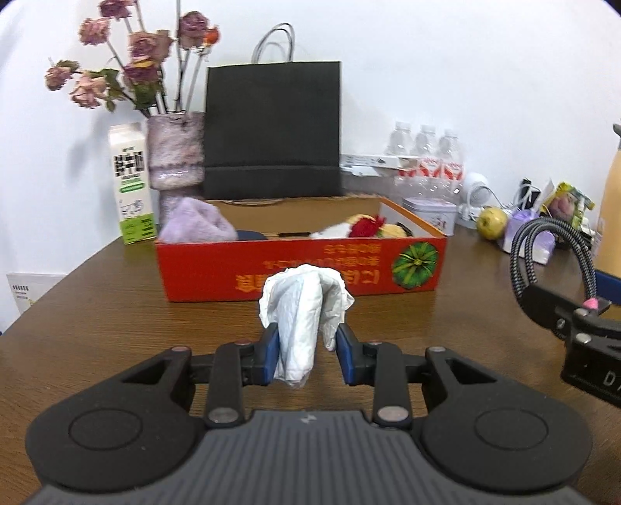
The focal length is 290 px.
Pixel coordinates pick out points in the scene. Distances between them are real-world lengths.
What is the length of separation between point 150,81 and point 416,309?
1.757 ft

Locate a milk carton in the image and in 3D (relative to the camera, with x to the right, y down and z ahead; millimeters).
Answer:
(130,182), at (-333, -141, 453)

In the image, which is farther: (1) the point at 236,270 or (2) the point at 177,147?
(2) the point at 177,147

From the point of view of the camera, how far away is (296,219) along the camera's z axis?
1.671 ft

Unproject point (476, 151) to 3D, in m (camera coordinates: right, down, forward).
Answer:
(0.421, -0.270, 0.609)

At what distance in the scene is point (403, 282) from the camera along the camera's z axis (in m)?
0.322

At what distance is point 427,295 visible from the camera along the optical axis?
1.066 ft

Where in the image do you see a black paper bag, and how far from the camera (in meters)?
[273,127], 0.478 meters

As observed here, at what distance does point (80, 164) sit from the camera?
1.841ft

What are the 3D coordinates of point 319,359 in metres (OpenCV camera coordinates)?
(0.008, 0.083, 0.228)

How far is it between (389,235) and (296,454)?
0.358 meters

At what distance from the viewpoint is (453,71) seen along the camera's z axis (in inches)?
20.85

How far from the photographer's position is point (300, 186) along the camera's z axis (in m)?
0.517

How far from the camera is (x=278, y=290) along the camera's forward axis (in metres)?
0.133

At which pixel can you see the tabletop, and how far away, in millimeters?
(97, 310), 274 millimeters

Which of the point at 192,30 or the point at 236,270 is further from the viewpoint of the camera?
the point at 192,30

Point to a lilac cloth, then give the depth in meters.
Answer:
[198,225], 0.277 meters

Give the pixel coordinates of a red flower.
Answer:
(365, 227)

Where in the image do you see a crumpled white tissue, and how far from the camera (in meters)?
(304, 310), 0.118 meters

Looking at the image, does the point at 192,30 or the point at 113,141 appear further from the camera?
the point at 113,141

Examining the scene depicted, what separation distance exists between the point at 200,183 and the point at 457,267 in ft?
1.573

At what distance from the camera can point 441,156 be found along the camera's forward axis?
0.586 m

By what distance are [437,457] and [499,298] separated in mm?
347
